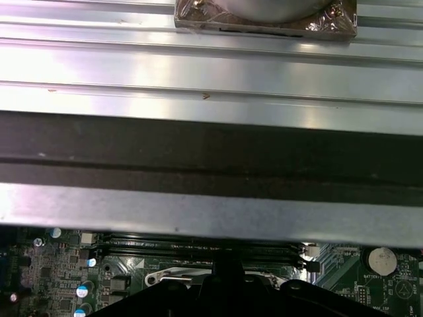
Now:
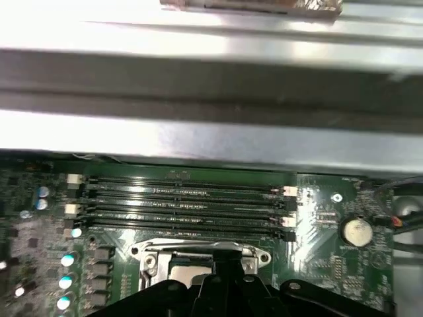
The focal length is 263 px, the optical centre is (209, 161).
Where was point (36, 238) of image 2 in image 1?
[49, 267]
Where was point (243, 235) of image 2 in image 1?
[263, 264]
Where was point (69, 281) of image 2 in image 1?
[83, 314]
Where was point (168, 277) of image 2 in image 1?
hidden
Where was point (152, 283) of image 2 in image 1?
hidden
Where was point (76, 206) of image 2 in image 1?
[92, 235]
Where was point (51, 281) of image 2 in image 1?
[64, 312]
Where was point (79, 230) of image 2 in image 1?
[94, 260]
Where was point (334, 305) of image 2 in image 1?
on the gripper
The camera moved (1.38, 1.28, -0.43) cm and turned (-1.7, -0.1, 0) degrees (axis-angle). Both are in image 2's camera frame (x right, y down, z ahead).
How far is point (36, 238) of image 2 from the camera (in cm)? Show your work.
Same point in image 1: (49, 267)
Lens distortion: small
Without the rotation = (49, 267) rotated by (1.7, 0.1, 0) degrees = (51, 258)
Disparity in y = 258 - 238 = 20 px
Pixels from centre = 258 - 161 = 97 px
Depth = (focal length * move down - pixels from centre * move ahead) / disparity = (263 * 1.28 - 97 * (-0.43)) / 20 = (336.64 - (-41.71)) / 20 = 378.35 / 20 = 18.9 cm
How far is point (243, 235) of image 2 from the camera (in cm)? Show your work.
Same point in image 1: (263, 264)
Lens distortion: small
Without the rotation = (263, 264) rotated by (1.7, 0.1, 0) degrees = (263, 255)
Disparity in x = 263 - 243 = 20 px
Pixels from centre = 263 - 209 = 54 px
Depth = (focal length * move right - pixels from centre * move ahead) / disparity = (263 * 1.38 - 54 * (-0.43)) / 20 = (362.94 - (-23.22)) / 20 = 386.16 / 20 = 19.3 cm
